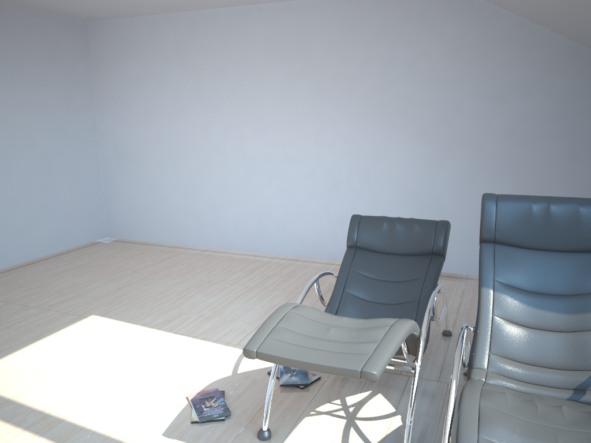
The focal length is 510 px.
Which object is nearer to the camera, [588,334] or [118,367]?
[588,334]

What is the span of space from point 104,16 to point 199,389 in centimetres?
505

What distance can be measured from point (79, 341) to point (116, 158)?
3.51 metres

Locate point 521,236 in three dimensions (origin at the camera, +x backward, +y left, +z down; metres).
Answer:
(-2.88, -1.27, 0.08)

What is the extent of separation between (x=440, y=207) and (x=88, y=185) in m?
4.58

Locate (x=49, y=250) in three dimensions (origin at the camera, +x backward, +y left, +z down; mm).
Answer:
(-6373, 3058, 356)

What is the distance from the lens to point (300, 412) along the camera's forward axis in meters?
3.01

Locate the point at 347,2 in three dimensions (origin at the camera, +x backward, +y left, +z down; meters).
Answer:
(-5.36, -0.54, -2.30)

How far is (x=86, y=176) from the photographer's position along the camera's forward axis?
685 centimetres

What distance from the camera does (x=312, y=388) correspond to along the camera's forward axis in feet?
10.7

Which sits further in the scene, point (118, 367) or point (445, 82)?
point (445, 82)

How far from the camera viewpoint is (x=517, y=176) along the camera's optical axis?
5046 millimetres

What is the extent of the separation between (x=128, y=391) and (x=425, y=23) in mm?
4283

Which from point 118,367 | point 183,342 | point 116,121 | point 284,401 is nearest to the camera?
point 284,401

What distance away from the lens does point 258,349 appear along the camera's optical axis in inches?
89.9

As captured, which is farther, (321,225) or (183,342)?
(321,225)

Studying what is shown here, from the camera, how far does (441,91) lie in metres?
5.17

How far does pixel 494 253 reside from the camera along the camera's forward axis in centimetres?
299

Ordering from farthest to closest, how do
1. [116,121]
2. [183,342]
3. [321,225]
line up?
[116,121] → [321,225] → [183,342]

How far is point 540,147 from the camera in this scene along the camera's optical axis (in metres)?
4.92

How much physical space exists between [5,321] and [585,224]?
4461mm

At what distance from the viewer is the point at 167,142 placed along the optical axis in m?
6.56

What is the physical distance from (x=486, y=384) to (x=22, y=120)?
5.66m
